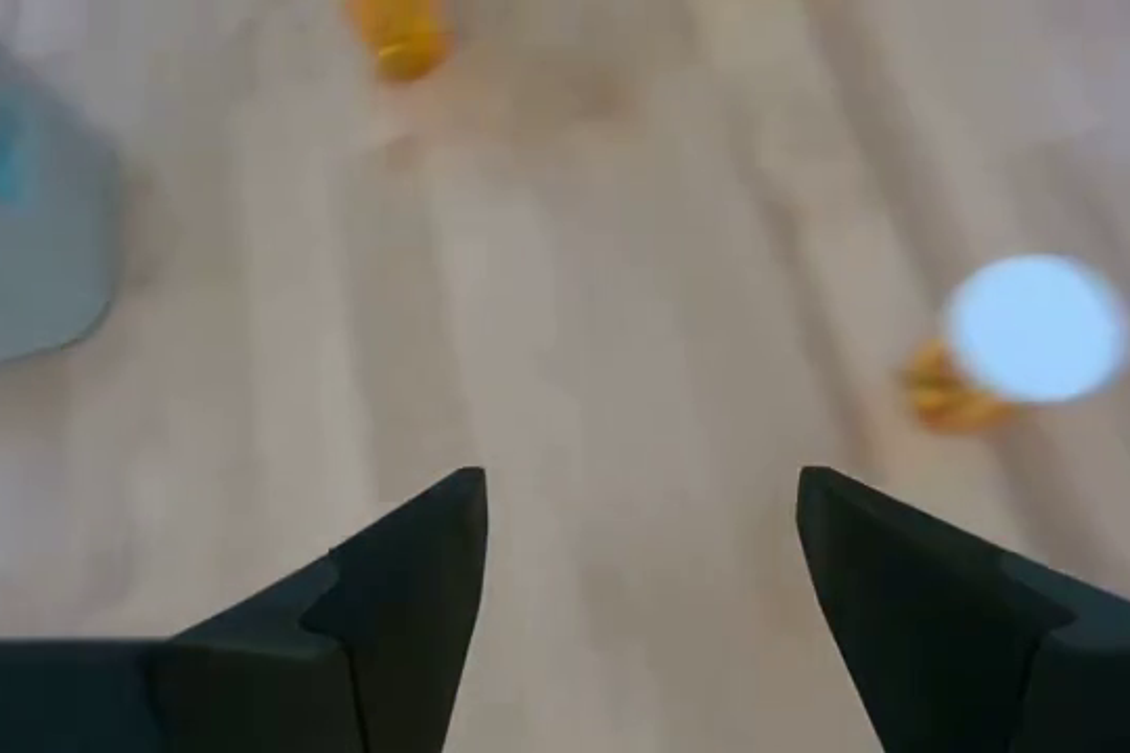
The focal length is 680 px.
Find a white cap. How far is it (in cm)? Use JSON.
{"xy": [1043, 337], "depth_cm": 19.1}
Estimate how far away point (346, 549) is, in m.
0.077
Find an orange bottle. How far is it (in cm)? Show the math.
Position in the image: (404, 55)
Edges: (365, 40), (448, 40)
Size in pixels = 448 - 365 = 83 px
Physical size ≈ 3.9 cm
Depth = focal length × physical size / size in pixels = 680 × 3.9 / 83 = 32.0 cm
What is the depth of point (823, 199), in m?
0.284
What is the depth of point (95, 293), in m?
0.313
